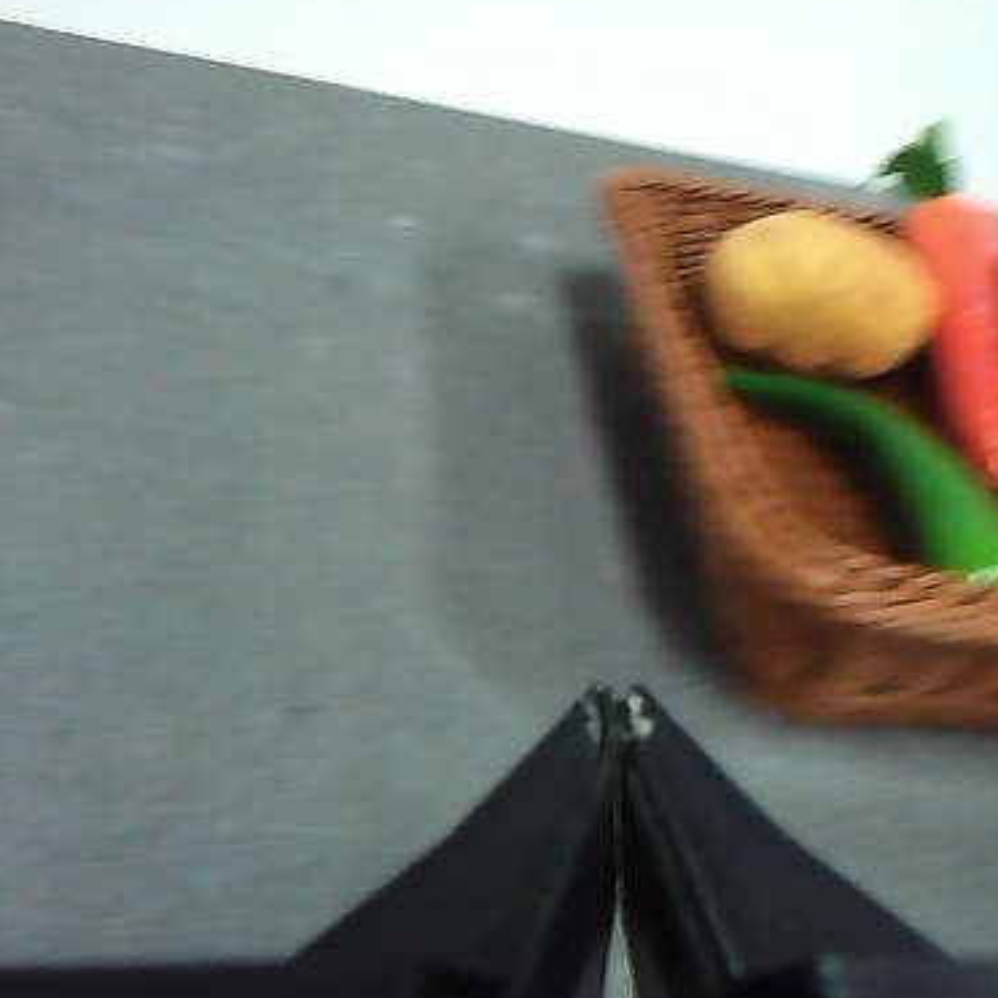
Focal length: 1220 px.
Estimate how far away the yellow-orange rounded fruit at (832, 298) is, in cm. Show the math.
Real size ≈ 9.3 cm
Endpoints: (708, 261), (932, 329)
Size in pixels = √((932 - 708)² + (329 - 261)²) = 234 px
Distance = focal length · real size / size in pixels = 1220 · 9.3 / 234 = 48.5 cm
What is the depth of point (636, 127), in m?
0.767
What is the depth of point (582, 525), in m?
0.391
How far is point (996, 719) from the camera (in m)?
0.347
